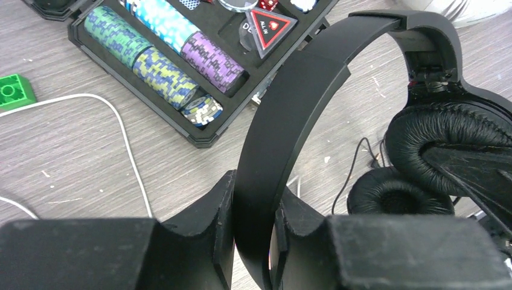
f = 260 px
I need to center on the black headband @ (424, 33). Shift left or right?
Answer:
Right.
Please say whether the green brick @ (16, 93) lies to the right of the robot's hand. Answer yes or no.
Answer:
No.
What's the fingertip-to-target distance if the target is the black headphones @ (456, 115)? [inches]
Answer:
4.5 in.
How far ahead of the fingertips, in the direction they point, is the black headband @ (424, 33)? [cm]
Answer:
2.9 cm.
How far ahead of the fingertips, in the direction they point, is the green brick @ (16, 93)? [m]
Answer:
0.160 m.
